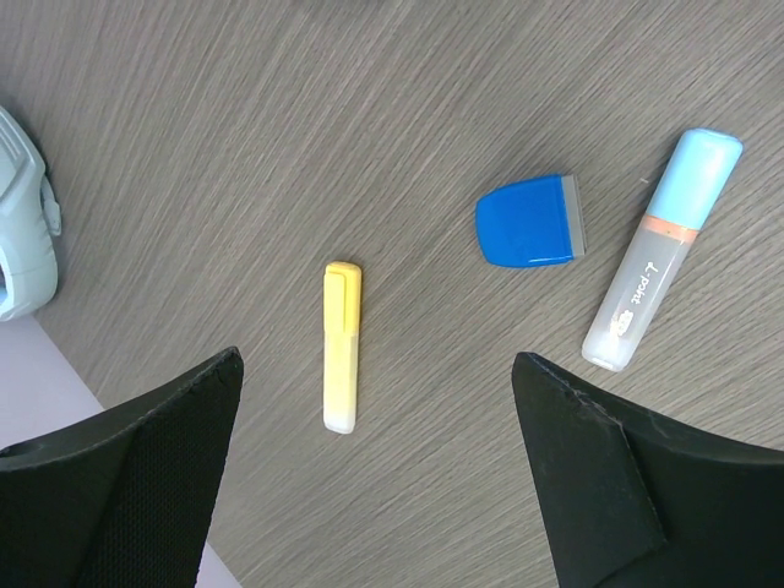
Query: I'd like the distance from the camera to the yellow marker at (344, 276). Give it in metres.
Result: Looks like 0.296 metres.
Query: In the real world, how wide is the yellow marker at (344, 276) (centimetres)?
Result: roughly 2.1 centimetres
